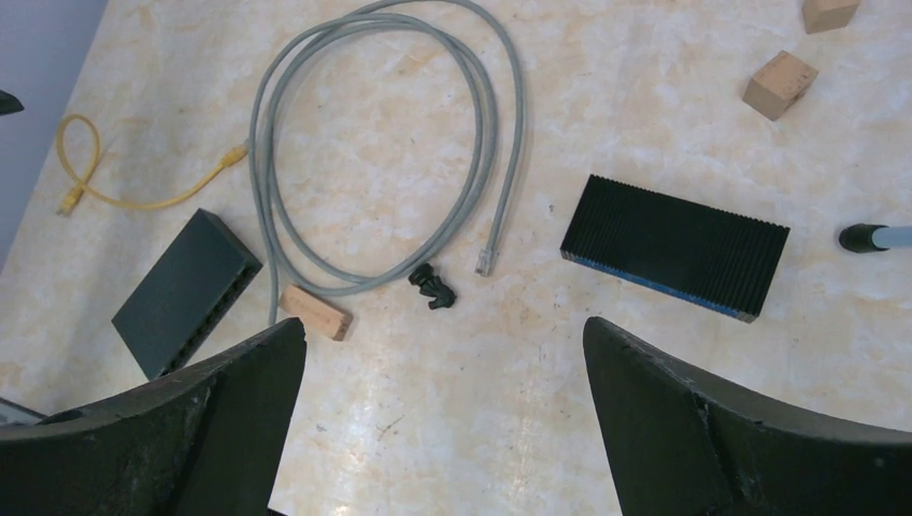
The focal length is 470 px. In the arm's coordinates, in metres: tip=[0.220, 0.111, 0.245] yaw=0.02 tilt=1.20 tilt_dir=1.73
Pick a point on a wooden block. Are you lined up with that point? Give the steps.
Wooden block: pixel (780, 83)
Where the gripper would land if lowered vertically: (549, 374)
Gap right in the picture ≈ 0.181 m
Gap up in the picture ≈ 0.197 m
Picture right, in the arm's axes = (cos(yaw), sin(yaw)) = (cos(0.02), sin(0.02)) = (1.000, 0.020)
Picture up, in the arm's axes = (-sin(yaw), cos(yaw)) = (-0.020, 1.000)
Move = gap right × picture right + gap up × picture up = 0.181 × (1.000, 0.020) + 0.197 × (-0.020, 1.000) = (0.177, 0.201) m
Goal = tip + move = (0.220, 0.111) + (0.177, 0.201) = (0.397, 0.312) m
Length of the move = √(0.177² + 0.201²) = 0.268 m
Lined up (within 0.02 m)? 0.268 ≥ 0.02, so no
